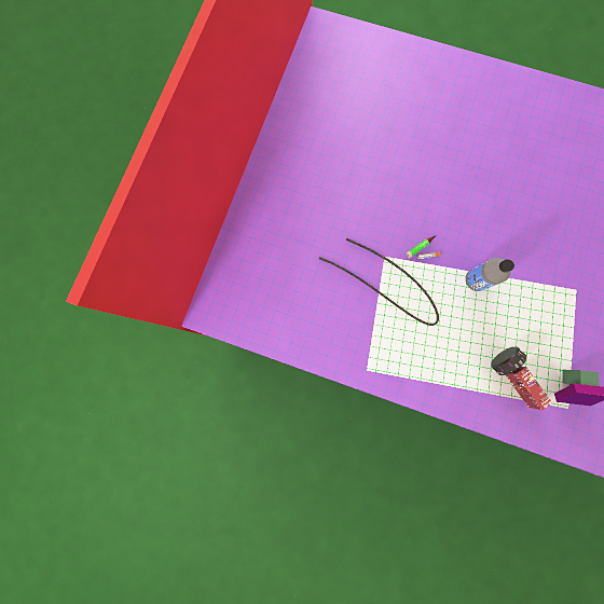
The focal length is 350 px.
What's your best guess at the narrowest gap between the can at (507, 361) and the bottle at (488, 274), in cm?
17 cm

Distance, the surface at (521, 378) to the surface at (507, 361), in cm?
6 cm

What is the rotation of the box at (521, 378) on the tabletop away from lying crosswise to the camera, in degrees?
58°

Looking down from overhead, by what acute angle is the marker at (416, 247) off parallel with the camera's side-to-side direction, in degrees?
35°

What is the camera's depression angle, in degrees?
81°

